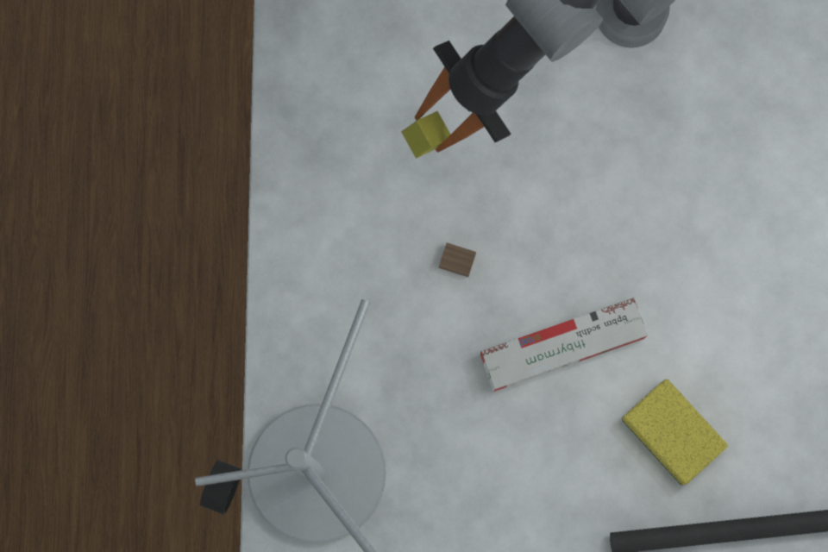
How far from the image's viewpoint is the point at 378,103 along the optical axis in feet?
6.807

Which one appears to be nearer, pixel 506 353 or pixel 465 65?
pixel 465 65

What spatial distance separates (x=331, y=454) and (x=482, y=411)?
182 mm

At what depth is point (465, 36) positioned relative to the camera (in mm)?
2087

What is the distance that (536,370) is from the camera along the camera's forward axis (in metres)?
1.988

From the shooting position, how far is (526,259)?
204.4 cm

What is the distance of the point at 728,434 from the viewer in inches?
79.17

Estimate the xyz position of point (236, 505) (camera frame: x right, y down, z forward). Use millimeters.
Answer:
(-295, 383, 2889)

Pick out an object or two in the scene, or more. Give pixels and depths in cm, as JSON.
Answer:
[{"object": "box", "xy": [563, 344], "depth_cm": 199.3}, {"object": "cap", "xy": [220, 491], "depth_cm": 181.9}]

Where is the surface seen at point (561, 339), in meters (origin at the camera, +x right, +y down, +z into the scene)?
(0.169, 0.073, 1.994)

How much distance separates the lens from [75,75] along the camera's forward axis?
300.6 cm

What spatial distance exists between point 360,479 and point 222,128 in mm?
1144

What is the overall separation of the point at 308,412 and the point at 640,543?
16.05 inches

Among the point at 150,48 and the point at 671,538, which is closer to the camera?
the point at 671,538

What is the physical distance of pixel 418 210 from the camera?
2.054 metres

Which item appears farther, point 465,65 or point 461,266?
point 461,266

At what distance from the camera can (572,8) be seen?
1.659 m

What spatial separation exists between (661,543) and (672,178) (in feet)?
1.409
